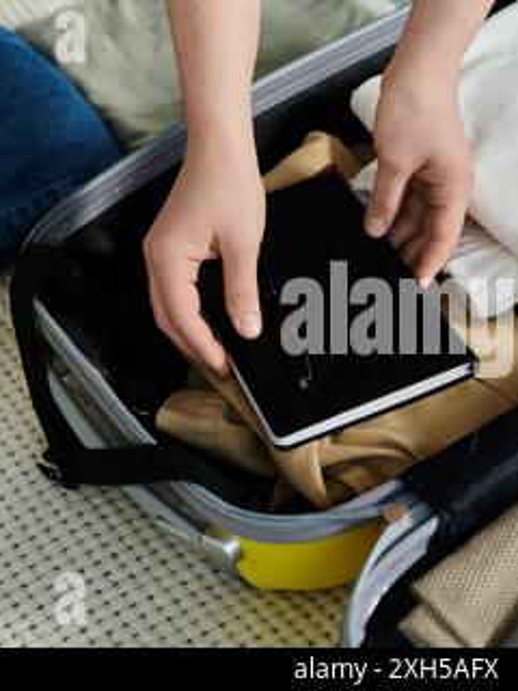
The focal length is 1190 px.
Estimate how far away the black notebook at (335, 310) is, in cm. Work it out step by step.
Opposite edges: (267, 193), (385, 412)
True span ≈ 17.7 cm
Apparent span = √((385 − 267)² + (412 − 193)²) = 249 px
Depth = focal length × true span ÷ apparent span = 1190 × 17.7 ÷ 249 = 84.6 cm
